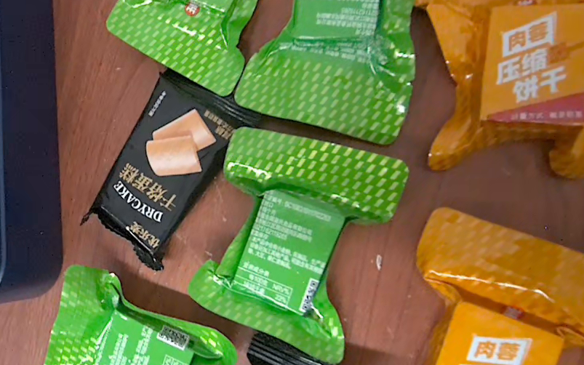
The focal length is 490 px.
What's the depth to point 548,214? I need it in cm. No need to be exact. 22 cm
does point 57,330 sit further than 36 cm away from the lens no
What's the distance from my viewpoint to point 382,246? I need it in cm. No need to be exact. 22 cm
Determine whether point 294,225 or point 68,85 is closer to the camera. point 294,225
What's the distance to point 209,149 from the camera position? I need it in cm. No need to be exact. 22 cm
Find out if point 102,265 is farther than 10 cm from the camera yes
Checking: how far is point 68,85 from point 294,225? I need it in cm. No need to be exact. 14 cm
